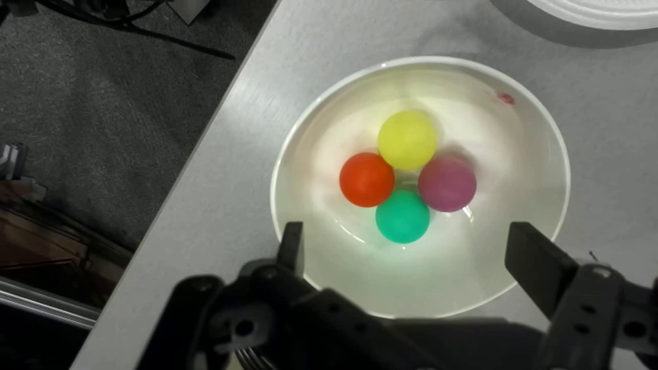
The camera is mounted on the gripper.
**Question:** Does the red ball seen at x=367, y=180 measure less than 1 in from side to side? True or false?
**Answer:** false

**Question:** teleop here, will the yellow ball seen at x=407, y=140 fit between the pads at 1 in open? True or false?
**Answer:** false

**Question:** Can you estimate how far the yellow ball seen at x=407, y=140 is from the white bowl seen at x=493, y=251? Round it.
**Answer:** 4 in

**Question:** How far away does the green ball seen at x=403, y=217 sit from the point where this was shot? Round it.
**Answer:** 10 in

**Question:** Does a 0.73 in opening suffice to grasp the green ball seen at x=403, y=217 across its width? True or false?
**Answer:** false

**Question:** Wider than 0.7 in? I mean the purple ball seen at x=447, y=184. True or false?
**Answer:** true

